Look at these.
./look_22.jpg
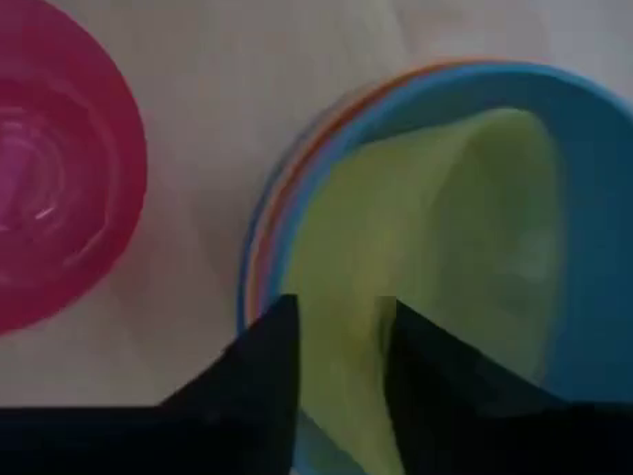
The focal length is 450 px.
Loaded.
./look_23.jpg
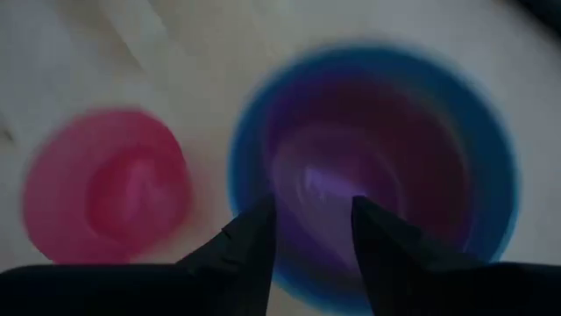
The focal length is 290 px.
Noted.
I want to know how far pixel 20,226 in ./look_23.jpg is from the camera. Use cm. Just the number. 23.8
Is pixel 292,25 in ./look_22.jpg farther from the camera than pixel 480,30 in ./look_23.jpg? No.
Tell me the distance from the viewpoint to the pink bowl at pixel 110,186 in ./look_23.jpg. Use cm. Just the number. 24.4
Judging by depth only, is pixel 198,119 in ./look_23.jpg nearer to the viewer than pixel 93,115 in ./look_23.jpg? No.
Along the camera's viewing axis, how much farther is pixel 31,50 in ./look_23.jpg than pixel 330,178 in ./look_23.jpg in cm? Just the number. 6.8
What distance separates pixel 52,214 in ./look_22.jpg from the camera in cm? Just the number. 17.9
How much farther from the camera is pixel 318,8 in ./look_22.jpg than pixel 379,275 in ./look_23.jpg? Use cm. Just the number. 13.8
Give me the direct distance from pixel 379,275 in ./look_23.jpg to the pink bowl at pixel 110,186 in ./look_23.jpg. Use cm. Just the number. 24.2
